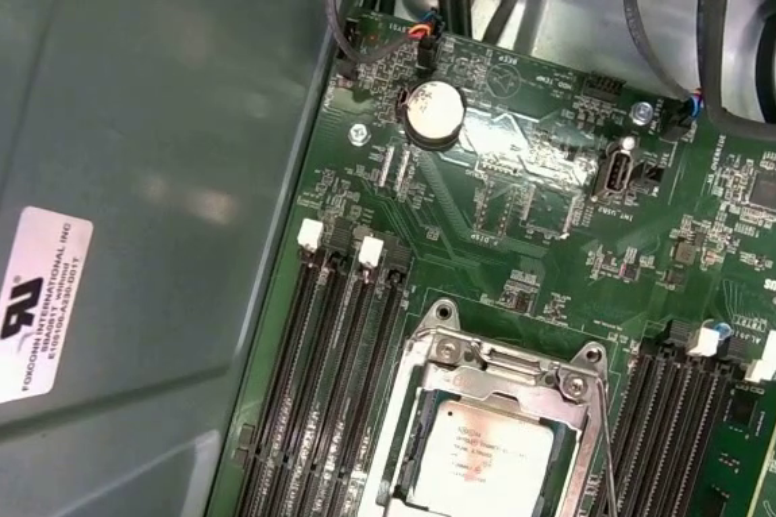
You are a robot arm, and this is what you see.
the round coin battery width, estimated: 22 millimeters
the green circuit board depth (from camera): 191 millimeters
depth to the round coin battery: 183 millimeters
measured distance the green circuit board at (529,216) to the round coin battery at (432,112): 49 millimeters
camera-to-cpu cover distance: 189 millimeters
